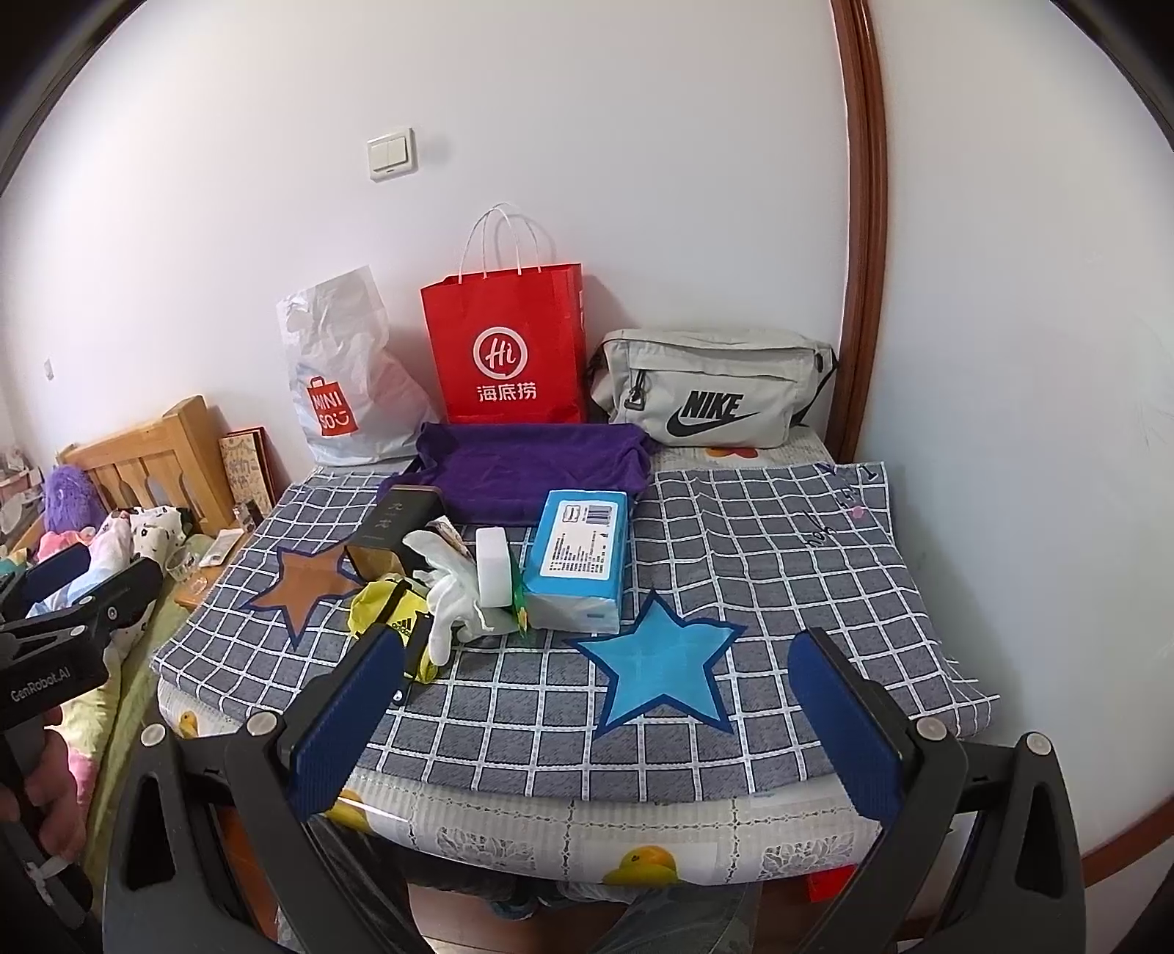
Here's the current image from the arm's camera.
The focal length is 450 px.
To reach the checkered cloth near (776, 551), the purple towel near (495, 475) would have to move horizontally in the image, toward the right.
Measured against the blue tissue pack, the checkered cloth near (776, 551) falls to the right in the image.
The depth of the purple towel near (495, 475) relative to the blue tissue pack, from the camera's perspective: farther.
